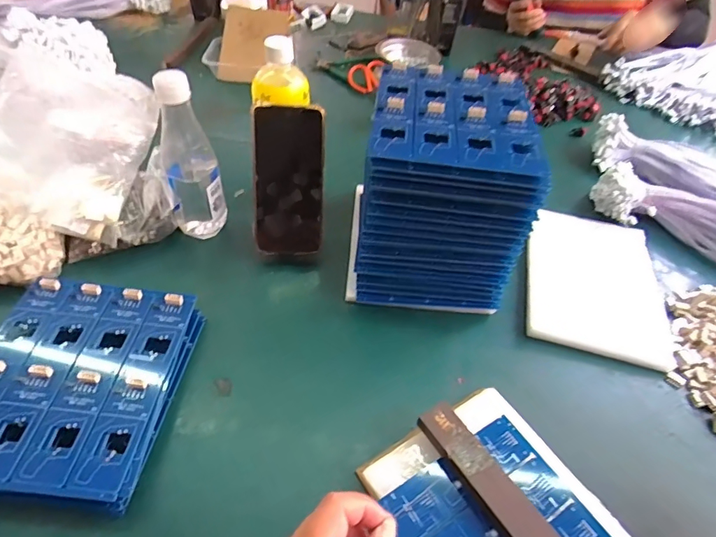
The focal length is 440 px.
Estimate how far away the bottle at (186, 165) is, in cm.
50.5
